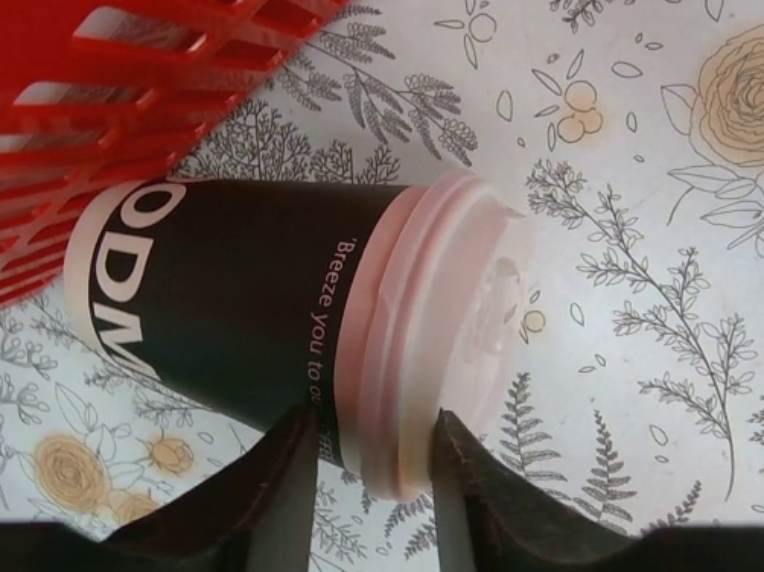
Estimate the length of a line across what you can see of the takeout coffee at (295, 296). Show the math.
Actual size ≈ 6.9 cm
Endpoints: (234, 417), (352, 186)
Size in pixels = √((352 − 234)² + (417 − 186)²) = 259 px
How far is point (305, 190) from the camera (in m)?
0.159
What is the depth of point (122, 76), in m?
0.119
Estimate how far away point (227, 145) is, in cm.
21.1
